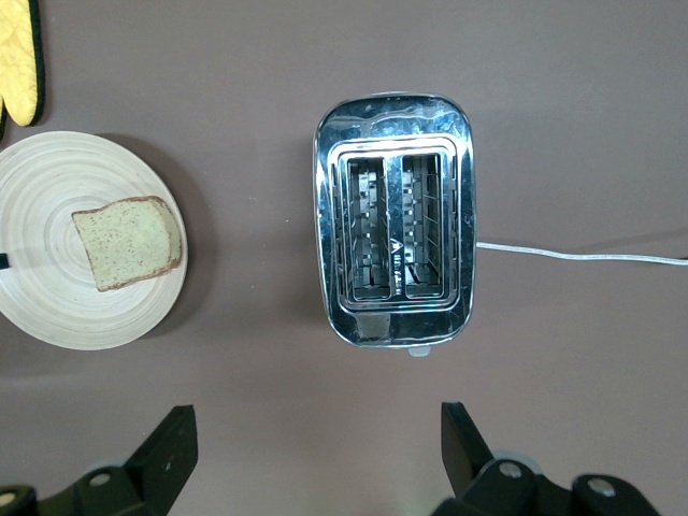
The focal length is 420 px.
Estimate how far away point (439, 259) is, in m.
0.432
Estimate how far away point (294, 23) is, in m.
0.539
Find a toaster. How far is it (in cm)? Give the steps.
Position in the image: (395, 235)
Edges: (392, 93), (397, 347)
Size in pixels = sqrt((397 - 392)^2 + (347 - 93)^2) = 254 px
Real size: about 24.6 cm
Distance from the camera = focal length * real size / size in pixels = 420 * 24.6 / 254 = 40.7 cm
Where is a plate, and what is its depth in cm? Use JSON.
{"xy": [63, 301], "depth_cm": 60.6}
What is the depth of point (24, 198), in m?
0.577
